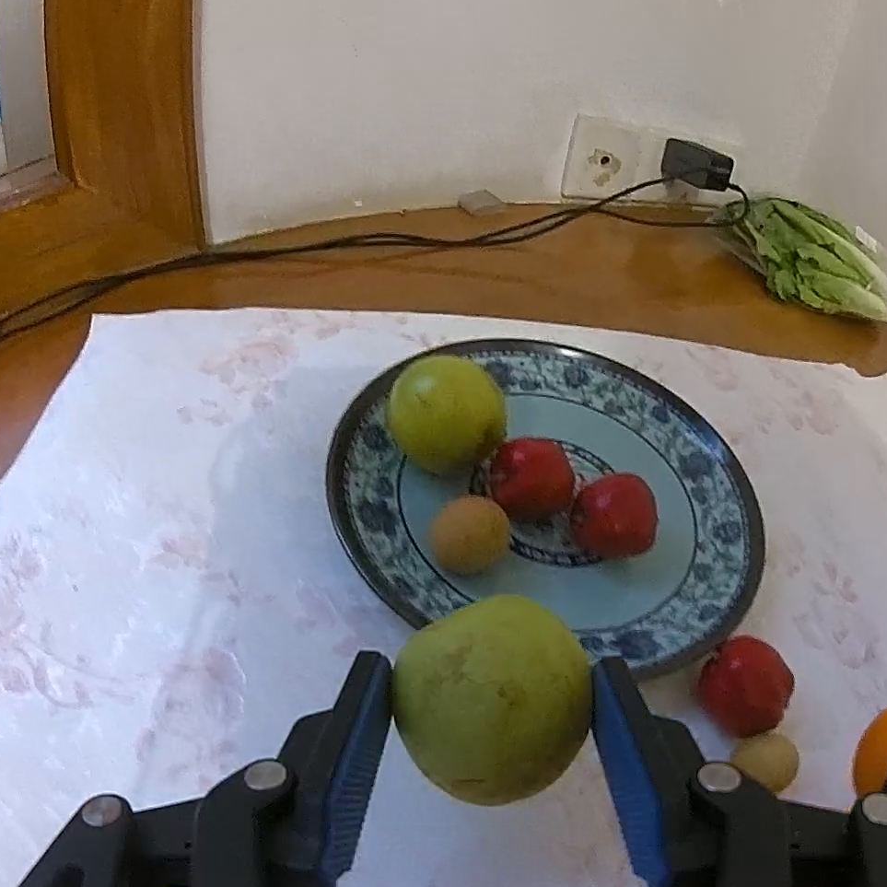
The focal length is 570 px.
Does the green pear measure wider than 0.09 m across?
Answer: no
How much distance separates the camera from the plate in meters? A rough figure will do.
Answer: 0.24 m
